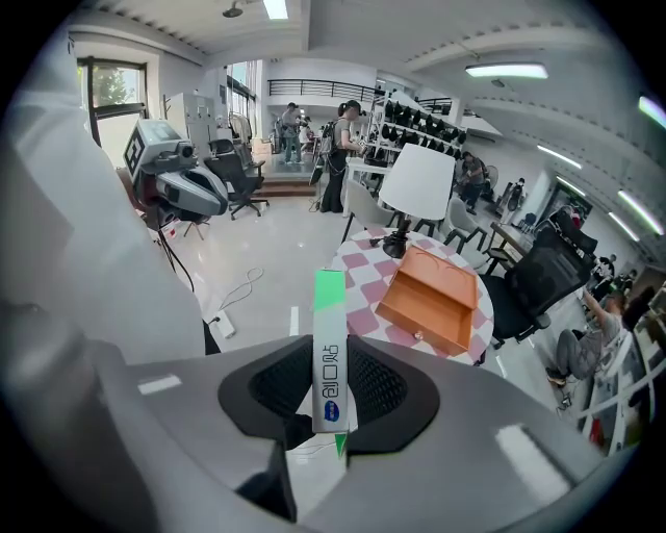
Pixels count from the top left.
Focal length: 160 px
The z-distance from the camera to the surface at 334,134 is 1.6 metres.
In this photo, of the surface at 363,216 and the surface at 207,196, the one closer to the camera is the surface at 207,196.
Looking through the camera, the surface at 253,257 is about 1.5 metres away.
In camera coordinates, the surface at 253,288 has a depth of 1.2 metres.
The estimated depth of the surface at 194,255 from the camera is 1.5 metres.
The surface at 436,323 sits 0.4 metres from the camera.
